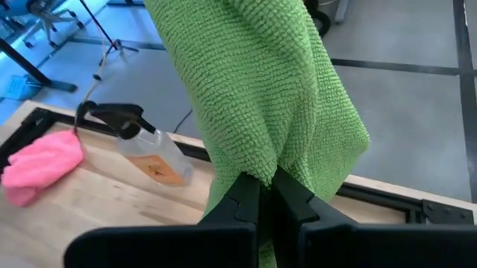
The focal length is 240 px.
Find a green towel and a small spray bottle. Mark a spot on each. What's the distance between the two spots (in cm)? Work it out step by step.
Green towel: pixel (279, 117), depth ≈ 9.5 cm
Small spray bottle: pixel (146, 145), depth ≈ 36.8 cm
Offset across the image ≈ 16.4 cm
Depth offset = 36.8 − 9.5 = 27.3 cm
Straight-line distance = √(offset across the image² + depth offset²) = √(16.4² + 27.3²) = 31.8 cm
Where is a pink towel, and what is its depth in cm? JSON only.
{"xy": [50, 157], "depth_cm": 55.8}
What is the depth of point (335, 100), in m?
0.114
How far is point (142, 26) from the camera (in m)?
2.684
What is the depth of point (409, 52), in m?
1.674
